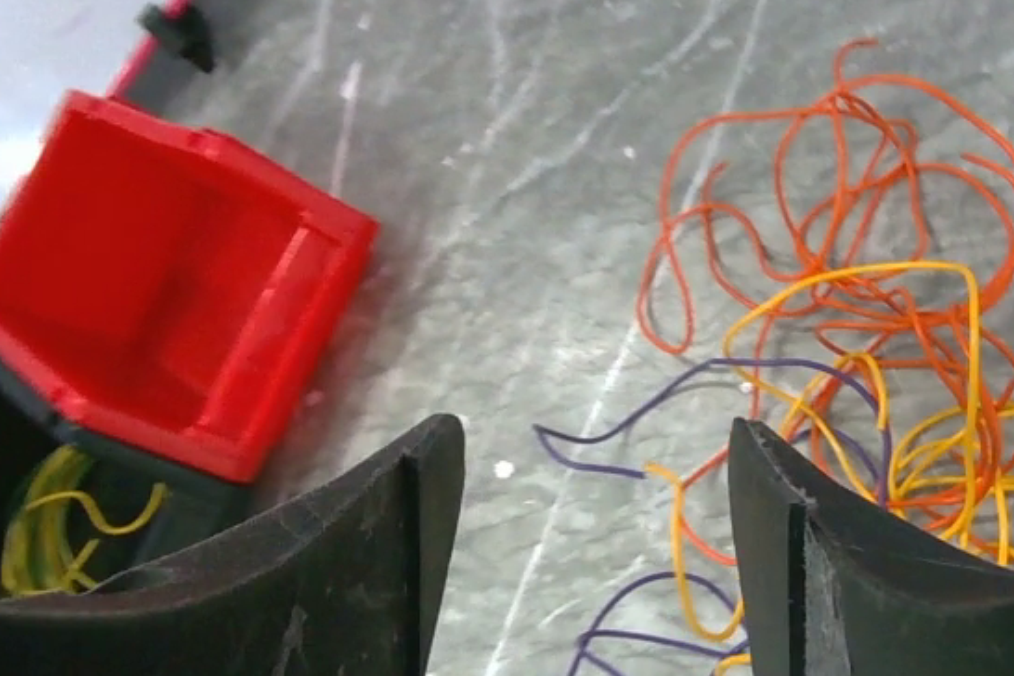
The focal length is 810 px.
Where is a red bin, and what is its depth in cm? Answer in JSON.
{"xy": [155, 296], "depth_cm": 43.4}
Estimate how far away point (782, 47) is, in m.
0.30
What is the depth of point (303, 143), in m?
0.41
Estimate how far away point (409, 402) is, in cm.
33.4
